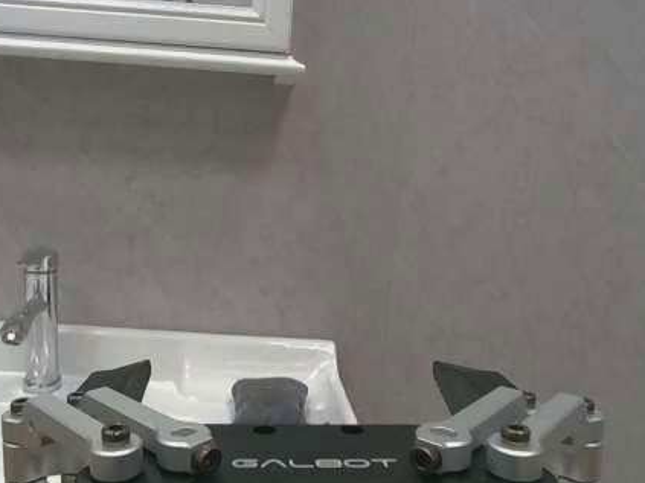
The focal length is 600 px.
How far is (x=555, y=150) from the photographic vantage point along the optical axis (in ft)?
2.961

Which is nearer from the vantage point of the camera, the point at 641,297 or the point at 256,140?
the point at 256,140

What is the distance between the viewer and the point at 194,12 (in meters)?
0.696

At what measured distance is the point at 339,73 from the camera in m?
0.841

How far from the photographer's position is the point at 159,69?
0.804m

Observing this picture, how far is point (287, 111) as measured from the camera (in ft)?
2.753

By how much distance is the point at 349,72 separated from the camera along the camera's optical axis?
843 mm

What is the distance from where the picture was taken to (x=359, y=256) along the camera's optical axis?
887 mm

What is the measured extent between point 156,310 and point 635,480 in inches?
31.79

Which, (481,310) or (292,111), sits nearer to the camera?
(292,111)

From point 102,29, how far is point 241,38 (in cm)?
16.5

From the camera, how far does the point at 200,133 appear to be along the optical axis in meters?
0.826

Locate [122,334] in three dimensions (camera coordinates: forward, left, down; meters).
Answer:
(0.832, 0.286, 0.133)

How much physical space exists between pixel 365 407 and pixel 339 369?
74 mm

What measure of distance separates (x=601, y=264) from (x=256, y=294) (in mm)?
521

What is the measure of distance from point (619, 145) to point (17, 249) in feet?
2.912

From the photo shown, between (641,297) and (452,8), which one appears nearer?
(452,8)

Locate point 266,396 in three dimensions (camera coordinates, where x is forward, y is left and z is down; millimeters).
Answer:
(723, 69, 189)

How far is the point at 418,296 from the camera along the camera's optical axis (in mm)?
909

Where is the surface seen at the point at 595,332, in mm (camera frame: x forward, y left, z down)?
(956, -415, 140)

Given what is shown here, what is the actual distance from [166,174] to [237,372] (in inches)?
11.71
